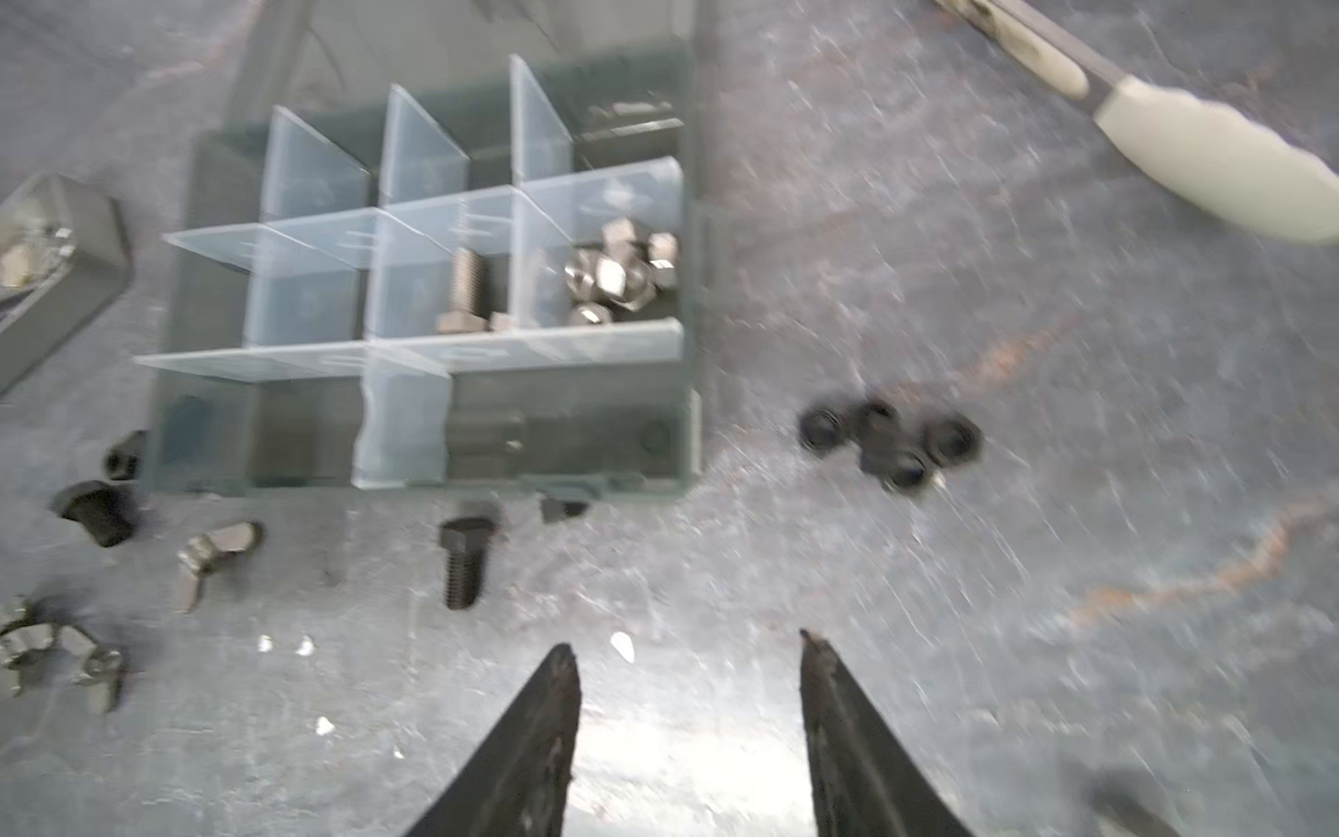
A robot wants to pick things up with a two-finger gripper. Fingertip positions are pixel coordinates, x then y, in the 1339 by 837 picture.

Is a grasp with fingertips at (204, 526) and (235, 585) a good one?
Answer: Yes

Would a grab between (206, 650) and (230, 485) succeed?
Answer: No

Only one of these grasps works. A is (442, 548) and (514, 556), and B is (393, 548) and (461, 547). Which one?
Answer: A

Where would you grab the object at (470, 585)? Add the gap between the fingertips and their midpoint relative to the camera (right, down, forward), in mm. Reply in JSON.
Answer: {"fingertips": [[441, 559], [508, 564]], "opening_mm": 40, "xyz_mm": [-110, 78, 246]}

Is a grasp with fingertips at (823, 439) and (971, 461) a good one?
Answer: No

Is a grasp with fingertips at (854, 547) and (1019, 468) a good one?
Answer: No

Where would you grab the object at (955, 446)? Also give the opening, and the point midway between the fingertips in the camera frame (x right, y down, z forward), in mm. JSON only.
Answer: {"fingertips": [[872, 515], [891, 382]], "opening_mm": 57, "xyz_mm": [88, 19, 214]}

